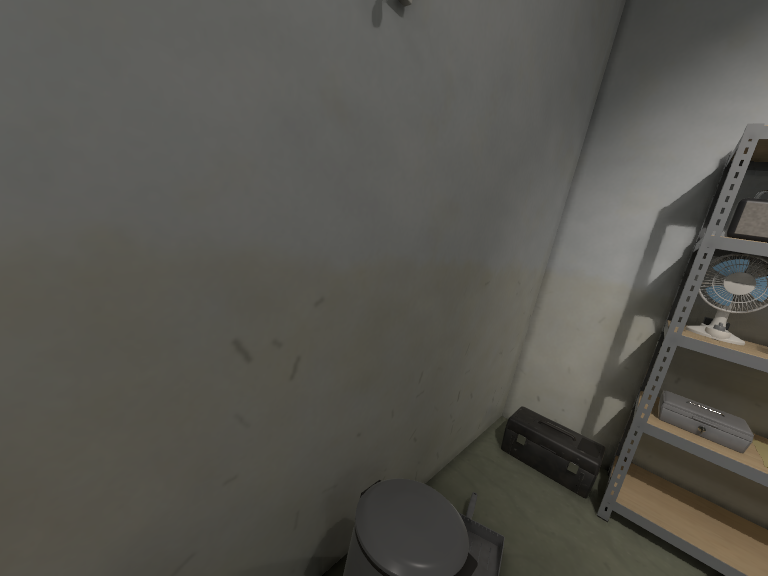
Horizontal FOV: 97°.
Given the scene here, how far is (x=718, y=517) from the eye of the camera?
135.7cm

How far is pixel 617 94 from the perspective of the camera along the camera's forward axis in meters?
1.62

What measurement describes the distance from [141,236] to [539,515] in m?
1.58

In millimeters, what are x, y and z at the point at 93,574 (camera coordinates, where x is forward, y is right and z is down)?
(469, -401, 395)

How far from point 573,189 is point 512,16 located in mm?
1091

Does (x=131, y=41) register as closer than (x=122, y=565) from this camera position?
Yes

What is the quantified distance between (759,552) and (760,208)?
1.22 m

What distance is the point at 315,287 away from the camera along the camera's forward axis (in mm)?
629

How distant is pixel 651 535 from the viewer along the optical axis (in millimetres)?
1328

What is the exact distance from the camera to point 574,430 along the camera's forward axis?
1.77 meters

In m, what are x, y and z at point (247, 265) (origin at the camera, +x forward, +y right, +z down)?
(0.514, -0.207, -0.034)

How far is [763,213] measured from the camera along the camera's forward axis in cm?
114.2

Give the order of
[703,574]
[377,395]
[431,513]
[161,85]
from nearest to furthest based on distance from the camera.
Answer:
[161,85]
[431,513]
[377,395]
[703,574]

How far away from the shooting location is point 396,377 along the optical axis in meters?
0.95

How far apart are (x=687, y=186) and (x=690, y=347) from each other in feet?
2.46

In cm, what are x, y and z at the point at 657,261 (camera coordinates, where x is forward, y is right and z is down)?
(154.1, 124.0, -12.0)

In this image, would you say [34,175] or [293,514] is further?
[293,514]

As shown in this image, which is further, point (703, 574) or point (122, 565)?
point (703, 574)

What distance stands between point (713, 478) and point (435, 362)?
1396 mm

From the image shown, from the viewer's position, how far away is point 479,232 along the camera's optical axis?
109.1 cm

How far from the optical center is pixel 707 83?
1.42 m

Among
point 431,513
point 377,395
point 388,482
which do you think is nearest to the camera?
point 431,513

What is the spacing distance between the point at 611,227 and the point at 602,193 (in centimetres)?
17.4
